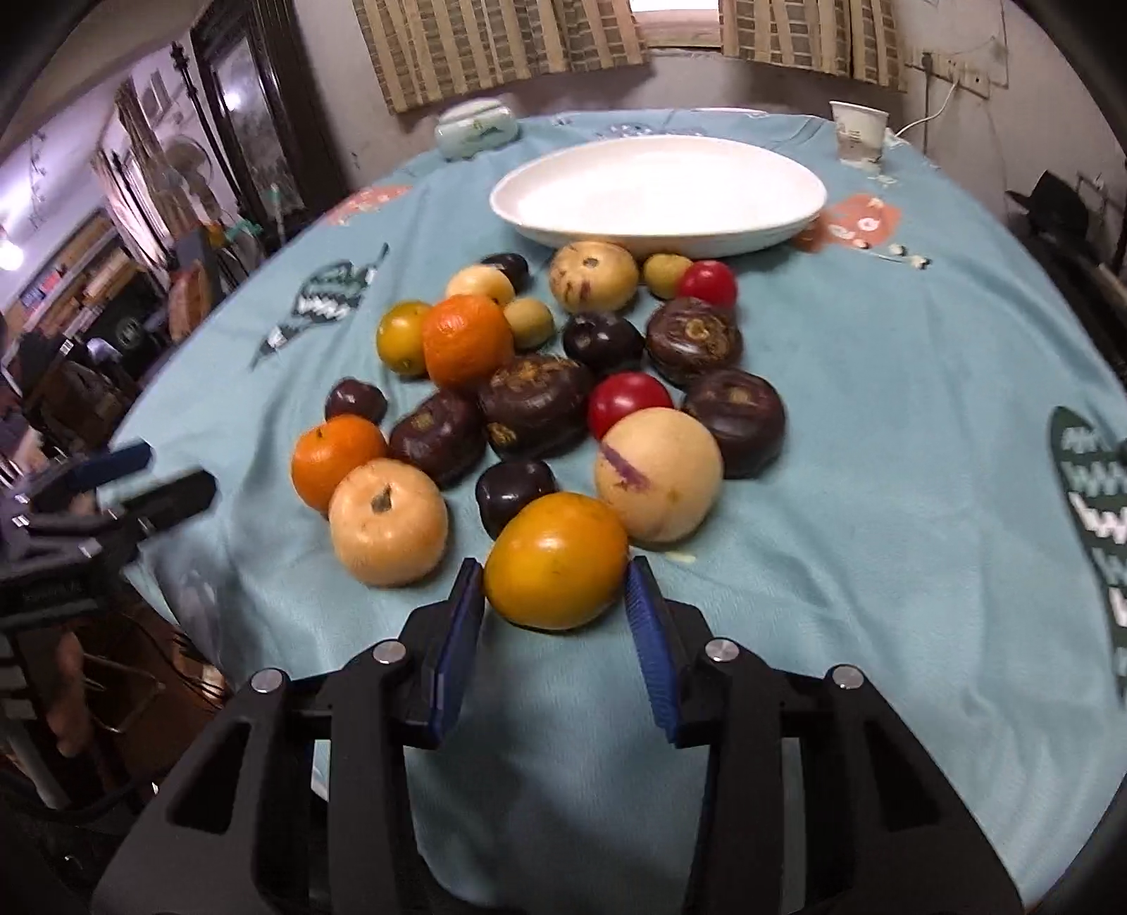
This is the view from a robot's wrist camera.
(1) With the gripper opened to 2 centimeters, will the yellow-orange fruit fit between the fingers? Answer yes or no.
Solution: no
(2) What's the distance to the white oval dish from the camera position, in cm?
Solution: 31.5 centimeters
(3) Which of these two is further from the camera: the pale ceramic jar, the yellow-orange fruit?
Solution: the pale ceramic jar
